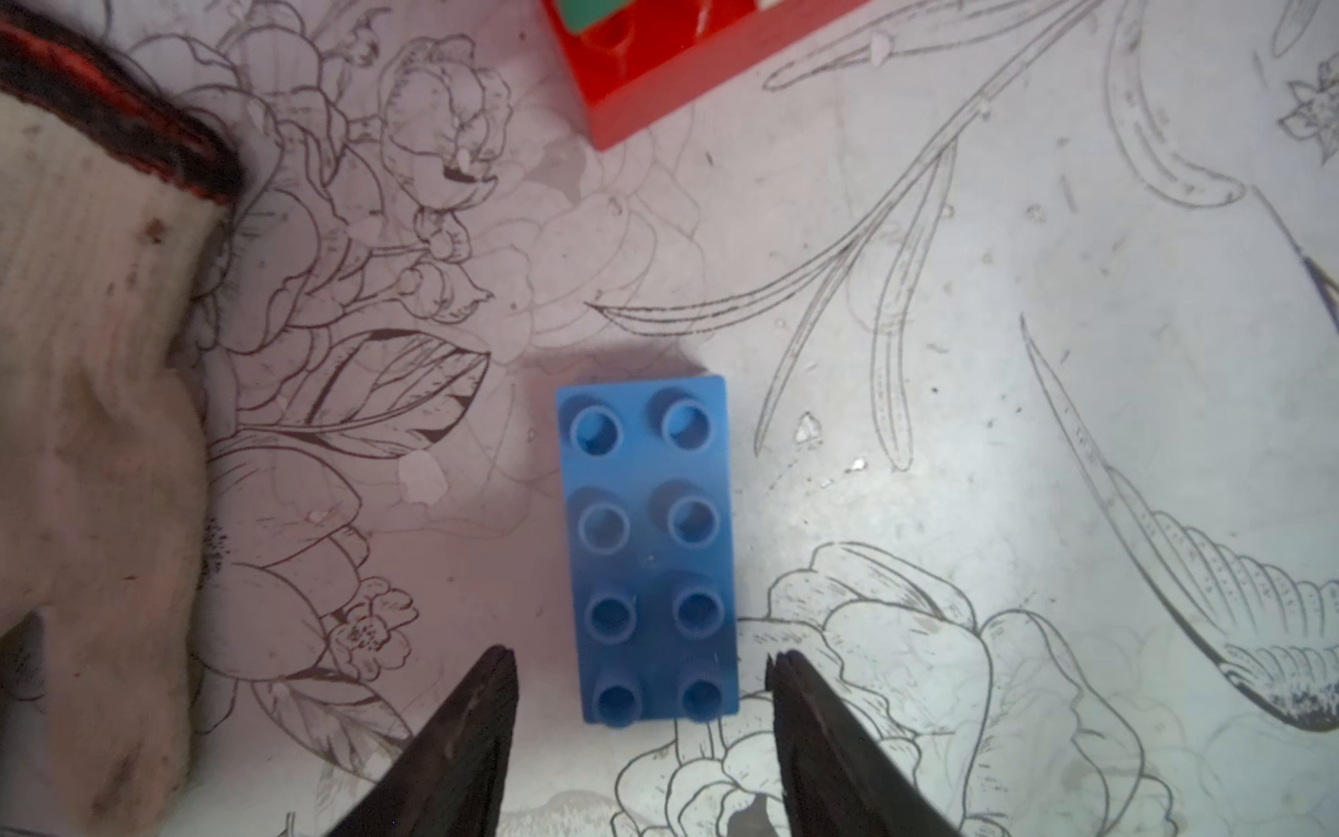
Compute the real length of the blue brick @ column 647, row 549. Report lengths in mm.
=> 63
I'm wondering how far the blue brick @ column 647, row 549 is from the table @ column 1015, row 434. Report lengths in mm.
=> 89
How broad is the blue brick @ column 647, row 549, in mm?
=> 31
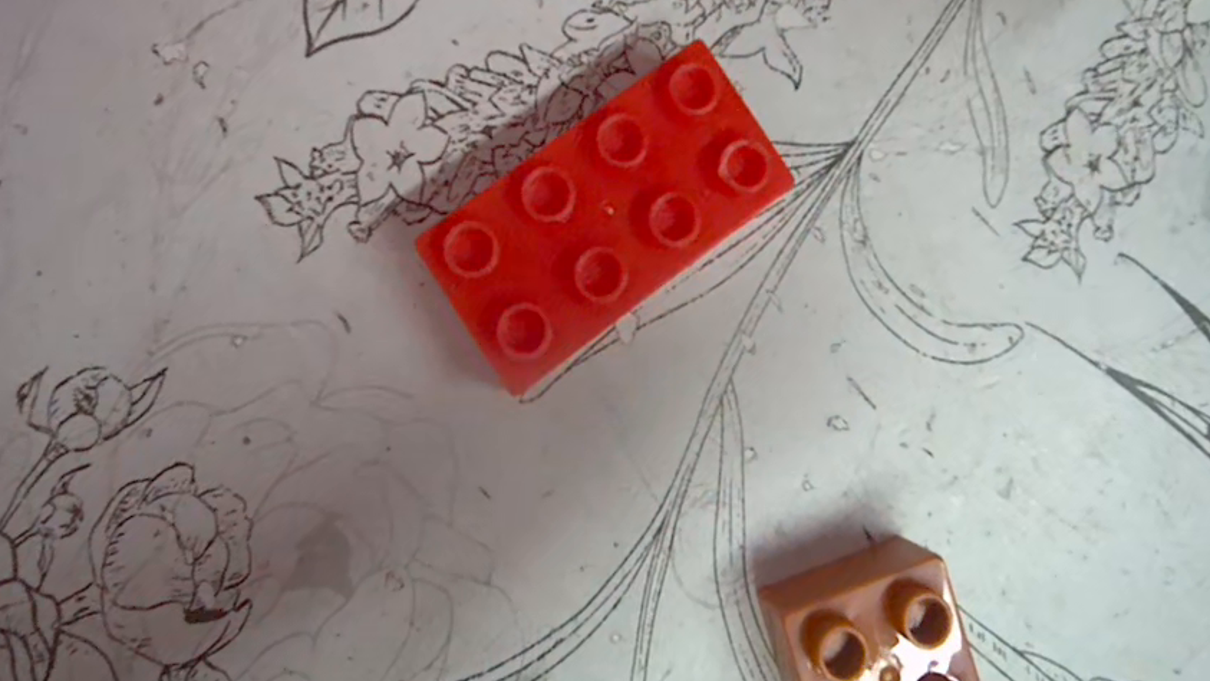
Compute the real length of the red brick @ column 606, row 216. Report lengths in mm.
=> 63
I'm wondering how far the red brick @ column 606, row 216 is from the brown brick @ column 877, row 664. Report lengths in mm.
=> 88
How broad is the red brick @ column 606, row 216, in mm?
=> 32
